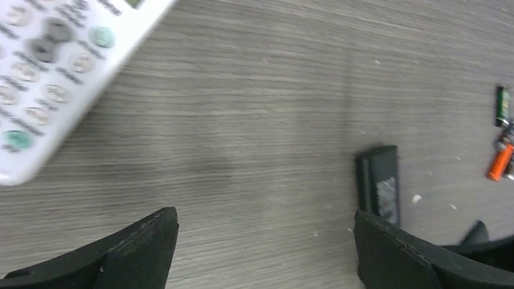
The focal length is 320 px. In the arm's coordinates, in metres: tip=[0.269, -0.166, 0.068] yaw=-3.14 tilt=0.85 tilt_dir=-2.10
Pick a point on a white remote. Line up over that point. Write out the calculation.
White remote: pixel (47, 47)
Spot straight below the gripper: (219, 192)
Offset right in the picture ~ -0.080 m
Offset up in the picture ~ 0.072 m
Picture right, in the arm's axes = (cos(yaw), sin(yaw)) = (cos(-3.14), sin(-3.14)) = (-1.000, -0.002)
Picture up, in the arm's axes = (-sin(yaw), cos(yaw)) = (0.002, -1.000)
Move = offset right * picture right + offset up * picture up = -0.080 * (-1.000, -0.002) + 0.072 * (0.002, -1.000) = (0.080, -0.072) m
New position = tip + move = (0.269, -0.166) + (0.080, -0.072) = (0.349, -0.238) m
Distance to move = sqrt(0.080**2 + (-0.072)**2) = 0.108 m
Lined up to begin with (within 0.02 m)? 0.108 >= 0.02, so no
